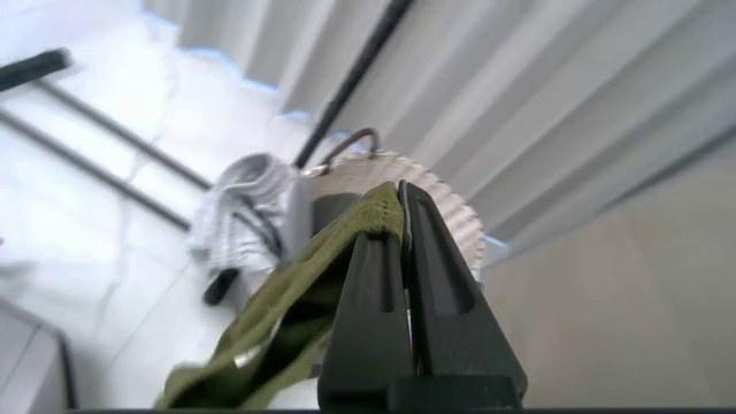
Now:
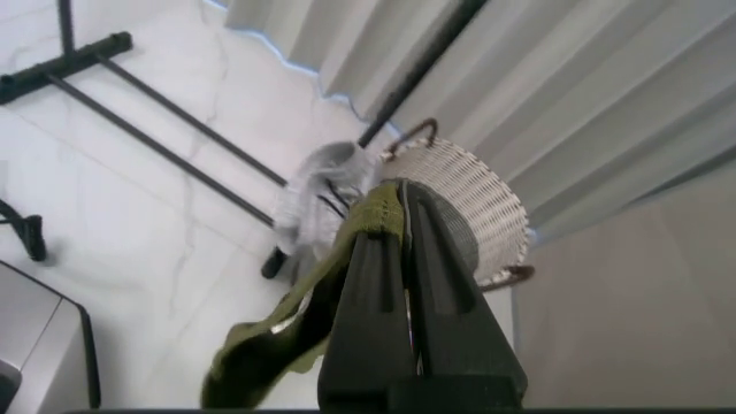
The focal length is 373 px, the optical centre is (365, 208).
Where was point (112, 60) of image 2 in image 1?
[46, 78]
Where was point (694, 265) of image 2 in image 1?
[657, 273]
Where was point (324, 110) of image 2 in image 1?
[282, 128]
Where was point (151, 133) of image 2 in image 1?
[85, 154]
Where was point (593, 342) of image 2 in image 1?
[563, 358]
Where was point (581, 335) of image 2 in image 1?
[550, 351]
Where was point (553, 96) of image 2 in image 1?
[511, 106]
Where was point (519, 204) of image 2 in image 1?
[474, 216]
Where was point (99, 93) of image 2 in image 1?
[26, 113]
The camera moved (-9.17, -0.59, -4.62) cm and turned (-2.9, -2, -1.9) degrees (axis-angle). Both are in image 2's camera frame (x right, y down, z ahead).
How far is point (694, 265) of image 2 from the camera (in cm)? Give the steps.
Same point in image 1: (657, 273)
Lens distortion: small
With the camera's turn undone = (657, 273) rotated by (2.9, 2, 1.9) degrees = (674, 265)
Shift in x = 674 - 694 = -20 px
Pixels from centre = 674 - 365 = 309 px
Depth = (focal length * move right - pixels from centre * move ahead) / shift = (373 * (-9.17) - 309 * (-4.62)) / (-20) = (-3420.41 - (-1427.58)) / (-20) = -1992.83 / (-20) = 99.6 cm
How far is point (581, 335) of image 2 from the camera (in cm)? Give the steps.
Same point in image 1: (550, 351)
Lens distortion: small
With the camera's turn undone = (550, 351) rotated by (2.9, 2, 1.9) degrees = (558, 338)
Shift in x = 558 - 581 = -23 px
Pixels from centre = 558 - 365 = 193 px
Depth = (focal length * move right - pixels from centre * move ahead) / shift = (373 * (-9.17) - 193 * (-4.62)) / (-23) = (-3420.41 - (-891.66)) / (-23) = -2528.75 / (-23) = 109.9 cm
